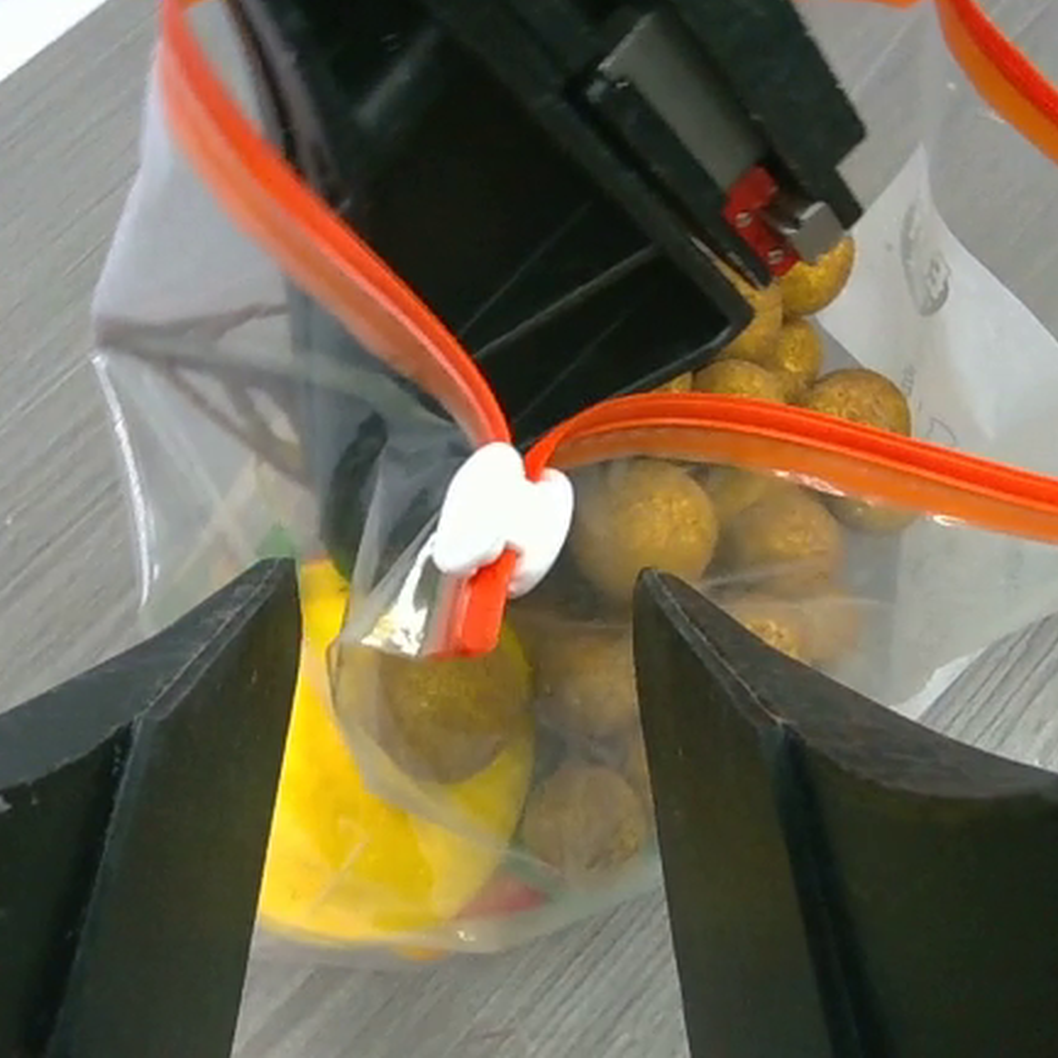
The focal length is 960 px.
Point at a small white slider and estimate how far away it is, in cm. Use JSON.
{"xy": [494, 509], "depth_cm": 11.5}
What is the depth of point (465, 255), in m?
0.13
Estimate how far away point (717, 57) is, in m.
0.10
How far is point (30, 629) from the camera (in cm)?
35.4
